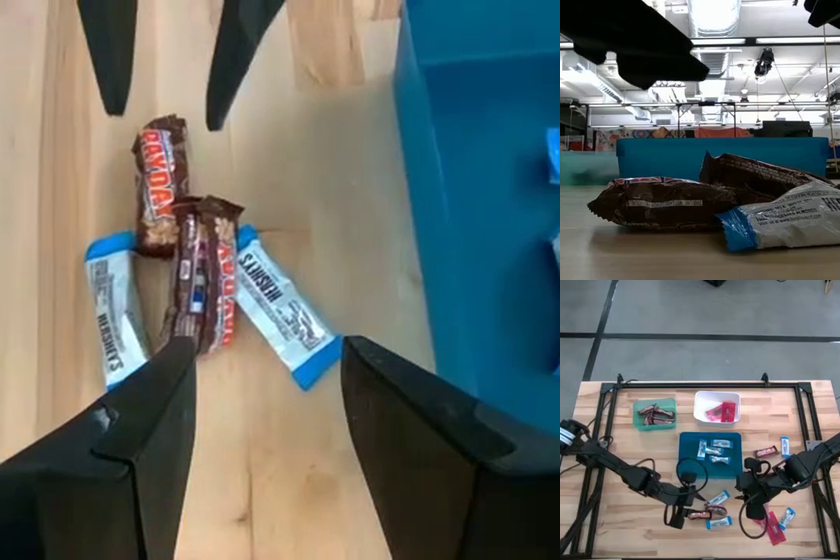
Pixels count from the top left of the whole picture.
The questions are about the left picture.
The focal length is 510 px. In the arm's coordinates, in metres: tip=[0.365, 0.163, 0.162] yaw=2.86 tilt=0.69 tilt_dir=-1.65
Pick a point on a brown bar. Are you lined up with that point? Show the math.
Brown bar: pixel (199, 272)
Going straight down, the gripper lands at: (304, 410)
Error right in the picture ≈ -0.049 m
Error up in the picture ≈ 0.065 m
Picture right, in the arm's axes = (cos(yaw), sin(yaw)) = (cos(2.86), sin(2.86)) = (-0.961, 0.278)
Picture up, in the arm's axes = (-sin(yaw), cos(yaw)) = (-0.278, -0.961)
Move = error right * picture right + error up * picture up = -0.049 * (-0.961, 0.278) + 0.065 * (-0.278, -0.961) = (0.029, -0.076) m
Target = tip + move = (0.365, 0.163) + (0.029, -0.076) = (0.394, 0.087) m
Length of the move = sqrt(0.029^2 + (-0.076)^2) = 0.081 m
Lined up (within 0.02 m)? 0.081 >= 0.02, so no
